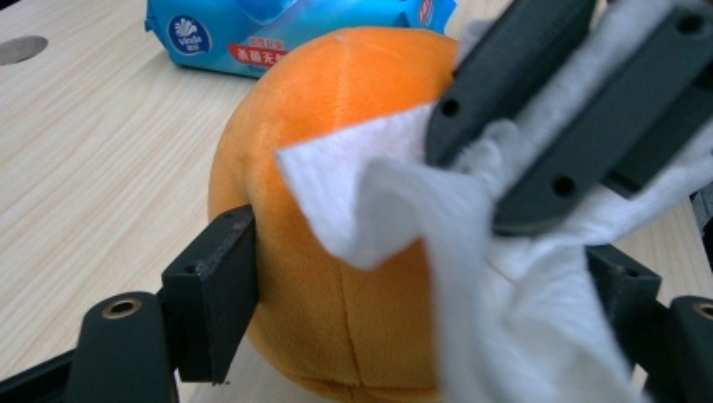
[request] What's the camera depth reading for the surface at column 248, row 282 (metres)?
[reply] 0.080 m.
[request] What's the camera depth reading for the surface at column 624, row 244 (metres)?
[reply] 0.183 m.
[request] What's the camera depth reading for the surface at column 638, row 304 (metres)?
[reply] 0.061 m.
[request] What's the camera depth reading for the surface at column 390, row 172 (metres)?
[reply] 0.064 m.
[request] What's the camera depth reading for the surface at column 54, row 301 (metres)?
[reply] 0.174 m.
